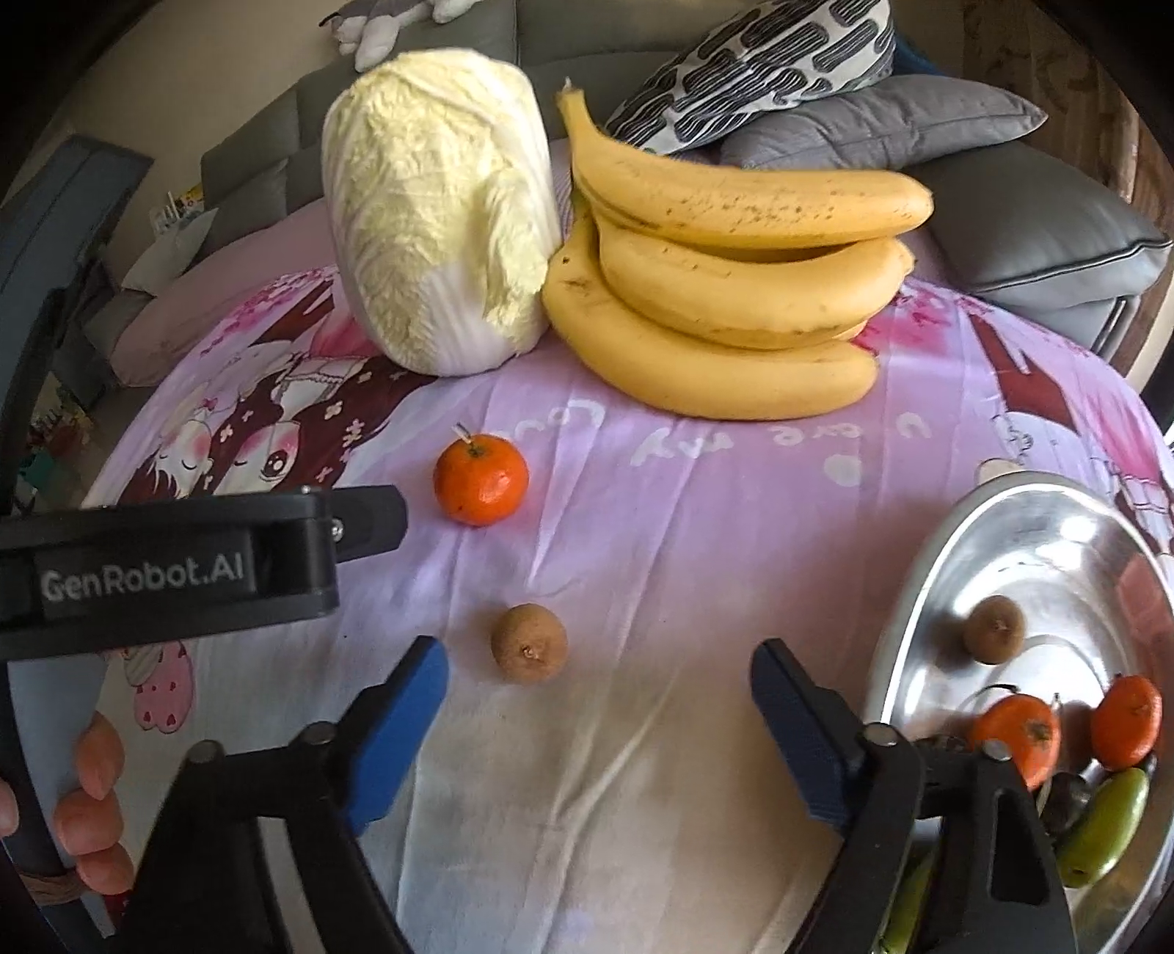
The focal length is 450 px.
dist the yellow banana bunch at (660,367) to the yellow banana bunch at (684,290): 1.4 in
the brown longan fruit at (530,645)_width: 0.9 in
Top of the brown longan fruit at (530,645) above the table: 0.7 in
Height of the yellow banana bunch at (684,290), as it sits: 2.6 in
